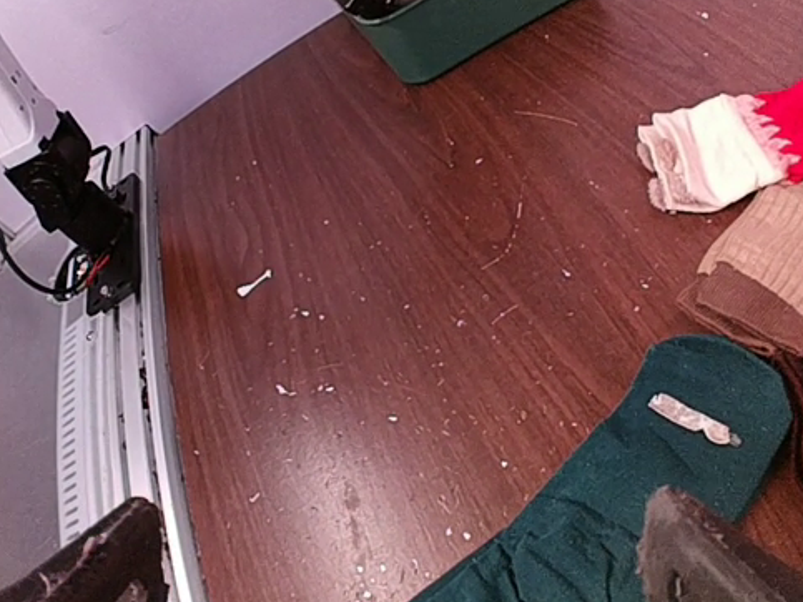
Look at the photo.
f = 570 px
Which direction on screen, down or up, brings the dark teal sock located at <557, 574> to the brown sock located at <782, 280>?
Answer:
up
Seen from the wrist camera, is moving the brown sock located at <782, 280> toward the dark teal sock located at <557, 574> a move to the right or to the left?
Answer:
left
